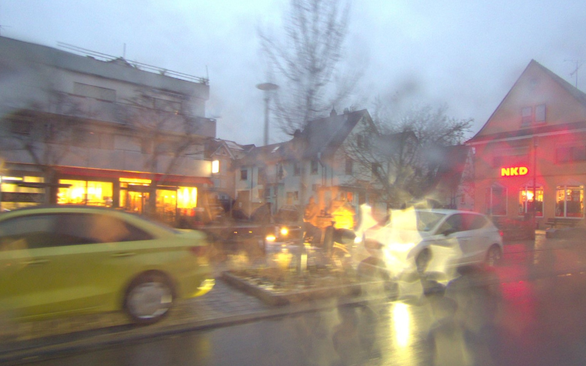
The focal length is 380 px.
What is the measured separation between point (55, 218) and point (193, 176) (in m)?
22.3

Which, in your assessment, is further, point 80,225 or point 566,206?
point 566,206

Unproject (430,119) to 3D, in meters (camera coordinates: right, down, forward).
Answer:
(6.29, -2.79, 17.74)

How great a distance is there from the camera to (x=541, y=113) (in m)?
30.9

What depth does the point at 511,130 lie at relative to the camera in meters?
32.3

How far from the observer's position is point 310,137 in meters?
7.38

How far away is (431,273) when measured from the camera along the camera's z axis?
8.30 metres

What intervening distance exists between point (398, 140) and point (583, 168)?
20.1 m

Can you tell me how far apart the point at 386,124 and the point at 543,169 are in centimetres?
1947

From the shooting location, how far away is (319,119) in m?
6.78

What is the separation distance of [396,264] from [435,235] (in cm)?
120

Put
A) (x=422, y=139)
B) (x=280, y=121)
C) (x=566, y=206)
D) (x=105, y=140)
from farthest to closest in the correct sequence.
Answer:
(x=566, y=206) → (x=105, y=140) → (x=422, y=139) → (x=280, y=121)

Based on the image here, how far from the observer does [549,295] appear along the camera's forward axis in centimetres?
2950

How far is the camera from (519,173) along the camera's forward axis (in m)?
31.8

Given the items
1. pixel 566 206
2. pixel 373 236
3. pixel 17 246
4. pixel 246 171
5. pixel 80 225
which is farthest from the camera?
pixel 246 171

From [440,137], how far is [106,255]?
1575cm

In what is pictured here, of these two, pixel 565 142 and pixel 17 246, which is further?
pixel 565 142

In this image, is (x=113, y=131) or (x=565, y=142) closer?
(x=113, y=131)

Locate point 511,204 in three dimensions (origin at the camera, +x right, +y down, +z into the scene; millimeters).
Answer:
(18156, 1749, 32086)

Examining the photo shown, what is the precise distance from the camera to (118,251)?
442 centimetres

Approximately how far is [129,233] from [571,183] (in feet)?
109

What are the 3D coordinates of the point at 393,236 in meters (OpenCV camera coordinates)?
(2.13, 1.11, 8.05)

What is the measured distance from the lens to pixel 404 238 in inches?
312
